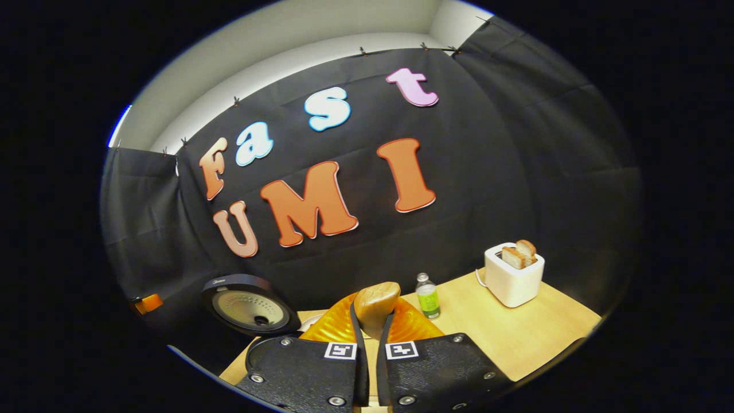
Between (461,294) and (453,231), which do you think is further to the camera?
(453,231)

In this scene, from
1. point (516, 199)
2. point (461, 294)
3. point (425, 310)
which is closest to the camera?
point (425, 310)

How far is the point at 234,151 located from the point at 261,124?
0.21m

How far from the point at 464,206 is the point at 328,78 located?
0.90 meters

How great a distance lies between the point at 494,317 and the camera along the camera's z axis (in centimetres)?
35.4

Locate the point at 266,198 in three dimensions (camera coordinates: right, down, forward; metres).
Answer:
(-0.445, -0.060, 0.711)

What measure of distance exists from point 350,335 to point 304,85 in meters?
1.00

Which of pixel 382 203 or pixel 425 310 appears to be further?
pixel 382 203

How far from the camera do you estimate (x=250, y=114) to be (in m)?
0.68

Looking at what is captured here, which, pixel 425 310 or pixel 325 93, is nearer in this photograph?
pixel 425 310

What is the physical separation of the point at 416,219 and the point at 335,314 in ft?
2.08

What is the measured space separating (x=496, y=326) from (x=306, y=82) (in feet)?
4.28

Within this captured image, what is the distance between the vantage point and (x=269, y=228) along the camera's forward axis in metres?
0.74

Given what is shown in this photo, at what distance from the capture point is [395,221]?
2.308ft

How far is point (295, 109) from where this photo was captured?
2.181ft

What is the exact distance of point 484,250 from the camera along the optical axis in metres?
0.69

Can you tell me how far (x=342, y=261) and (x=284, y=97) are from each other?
3.027 feet

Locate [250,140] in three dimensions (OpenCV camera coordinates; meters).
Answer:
(-0.570, -0.386, 0.695)

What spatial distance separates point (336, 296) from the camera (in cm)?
76.5

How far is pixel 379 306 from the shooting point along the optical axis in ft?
0.33

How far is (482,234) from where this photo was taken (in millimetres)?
680

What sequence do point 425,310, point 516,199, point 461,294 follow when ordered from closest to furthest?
point 425,310 < point 461,294 < point 516,199

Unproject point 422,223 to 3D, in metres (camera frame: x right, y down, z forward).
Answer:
(0.215, 0.056, 0.696)
